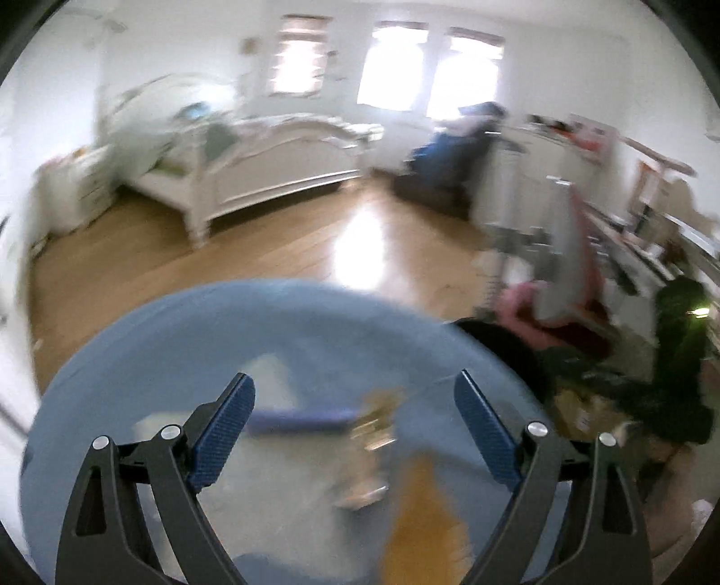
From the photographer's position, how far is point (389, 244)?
5.936 ft

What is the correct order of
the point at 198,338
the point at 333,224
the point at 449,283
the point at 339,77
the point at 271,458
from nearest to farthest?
1. the point at 271,458
2. the point at 198,338
3. the point at 449,283
4. the point at 333,224
5. the point at 339,77

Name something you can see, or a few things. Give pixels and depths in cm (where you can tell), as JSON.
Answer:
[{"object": "wooden floor", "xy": [315, 243], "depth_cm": 164.0}, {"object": "cluttered desk", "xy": [652, 243]}, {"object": "orange packet", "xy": [423, 517], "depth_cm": 15.9}, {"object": "round blue-covered table", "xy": [180, 342], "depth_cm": 23.9}, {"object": "white bed", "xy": [270, 162], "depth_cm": 155.2}, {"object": "purple stick-like wrapper", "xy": [301, 420], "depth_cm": 21.0}]

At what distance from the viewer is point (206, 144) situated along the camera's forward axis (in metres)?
1.078

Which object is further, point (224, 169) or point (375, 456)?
point (224, 169)

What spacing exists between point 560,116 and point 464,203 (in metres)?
1.520

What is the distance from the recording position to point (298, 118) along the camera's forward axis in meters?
1.515

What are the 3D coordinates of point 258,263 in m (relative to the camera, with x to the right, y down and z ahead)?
(-0.496, -0.190, 1.378)

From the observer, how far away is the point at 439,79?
8.212ft

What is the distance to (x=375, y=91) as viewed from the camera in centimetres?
300.7

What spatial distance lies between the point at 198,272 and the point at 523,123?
3264 millimetres

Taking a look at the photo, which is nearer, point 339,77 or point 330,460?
point 330,460

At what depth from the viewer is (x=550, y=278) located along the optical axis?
611 mm

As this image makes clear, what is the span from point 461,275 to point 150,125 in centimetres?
313.3

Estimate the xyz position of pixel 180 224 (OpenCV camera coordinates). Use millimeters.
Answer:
(-1183, -515, 1575)

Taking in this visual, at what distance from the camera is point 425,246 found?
1.900m

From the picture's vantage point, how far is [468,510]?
0.537 feet

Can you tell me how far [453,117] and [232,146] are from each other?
83.22 inches
